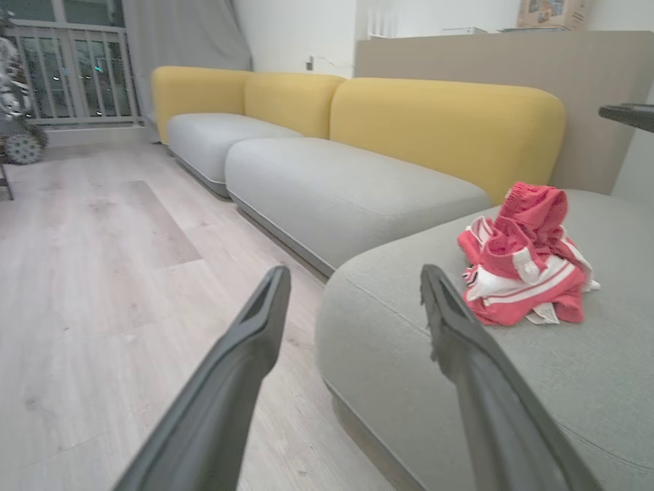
(1) Tell me how far into the scene the point at <571, 130> sits, measured from the camera.
Solution: 1.128 metres
(2) What is the Euclidean distance between the clothing at <524, 262> and the point at <184, 69>?
Solution: 2.798 metres
(3) Between the clothing at <524, 262> and the point at <88, 450>, how much farther out is the latter?
Solution: 0.245 metres
(4) depth check: the point at <184, 69> vs the point at <508, 174>, which is farther
Solution: The point at <184, 69>
(5) The point at <440, 170> or the point at <110, 297>: which one is farther away from the camera?
Solution: The point at <440, 170>
(6) what is distance of the point at <635, 150> to the camera
Solution: 1.157 metres
(7) Distance between the point at <571, 130> and the point at <440, 170> please
Solution: 0.502 metres
(8) What's the length of the vector from the point at <88, 450> to the point at <635, 150>?
Solution: 1.899 metres
